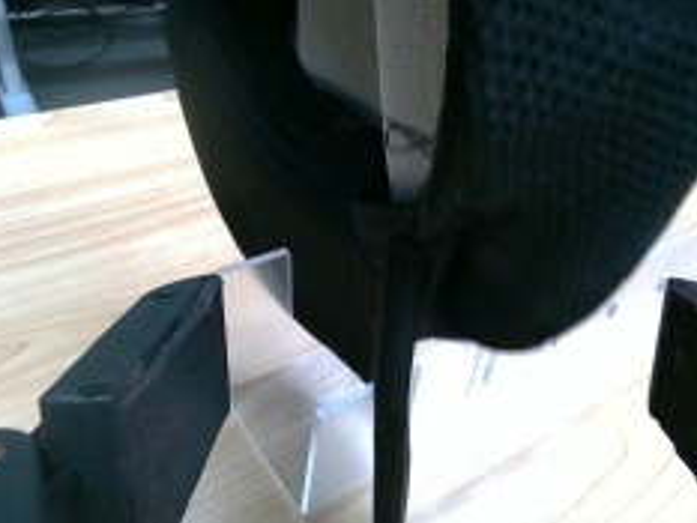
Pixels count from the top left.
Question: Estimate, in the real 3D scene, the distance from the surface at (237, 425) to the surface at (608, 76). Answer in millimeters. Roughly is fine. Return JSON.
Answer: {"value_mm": 220}

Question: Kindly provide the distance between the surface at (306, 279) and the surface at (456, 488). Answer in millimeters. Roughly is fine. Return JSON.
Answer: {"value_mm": 100}

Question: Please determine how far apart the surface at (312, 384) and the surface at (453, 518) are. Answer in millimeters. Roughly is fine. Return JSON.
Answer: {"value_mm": 78}

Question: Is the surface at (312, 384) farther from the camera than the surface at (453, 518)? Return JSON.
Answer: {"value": true}

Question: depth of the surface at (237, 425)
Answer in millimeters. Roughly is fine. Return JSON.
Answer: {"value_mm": 253}

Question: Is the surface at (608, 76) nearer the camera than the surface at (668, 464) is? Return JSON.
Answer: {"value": true}

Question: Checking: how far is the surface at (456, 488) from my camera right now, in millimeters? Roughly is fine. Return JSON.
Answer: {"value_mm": 244}

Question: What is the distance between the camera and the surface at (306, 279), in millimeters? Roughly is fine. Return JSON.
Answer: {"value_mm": 229}

